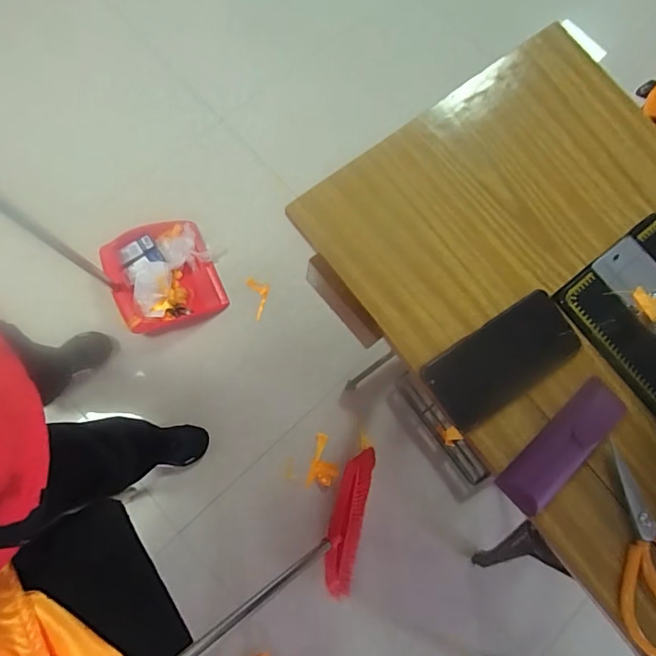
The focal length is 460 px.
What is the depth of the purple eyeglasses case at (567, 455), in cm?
44.1
